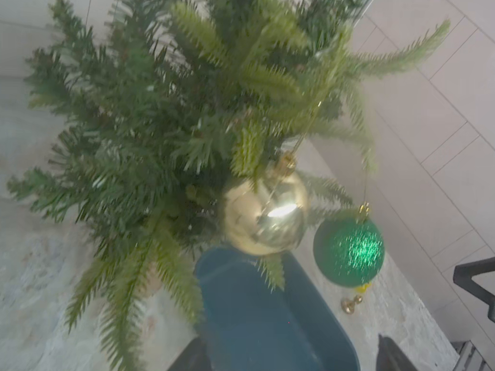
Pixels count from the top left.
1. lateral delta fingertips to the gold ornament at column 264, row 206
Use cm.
Left 1.8 cm
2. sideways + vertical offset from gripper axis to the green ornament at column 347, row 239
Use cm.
Right 4.0 cm, then down 7.1 cm
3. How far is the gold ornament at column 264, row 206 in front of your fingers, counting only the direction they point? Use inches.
Approximately 3.8 in
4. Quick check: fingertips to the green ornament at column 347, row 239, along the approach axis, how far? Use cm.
Approximately 13.3 cm
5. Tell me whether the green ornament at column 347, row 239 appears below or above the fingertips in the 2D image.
Above
